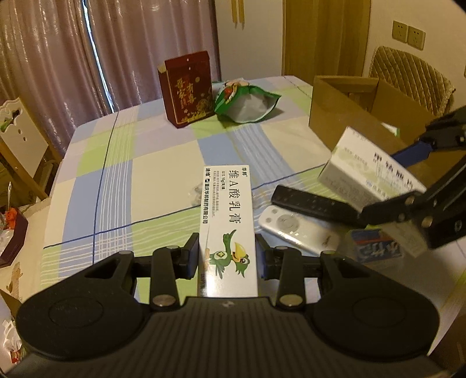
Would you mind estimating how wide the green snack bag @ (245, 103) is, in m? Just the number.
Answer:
0.121
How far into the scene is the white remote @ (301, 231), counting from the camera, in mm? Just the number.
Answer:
261
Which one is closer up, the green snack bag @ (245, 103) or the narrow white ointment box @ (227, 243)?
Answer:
narrow white ointment box
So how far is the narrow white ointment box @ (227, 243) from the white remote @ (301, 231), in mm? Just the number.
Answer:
161
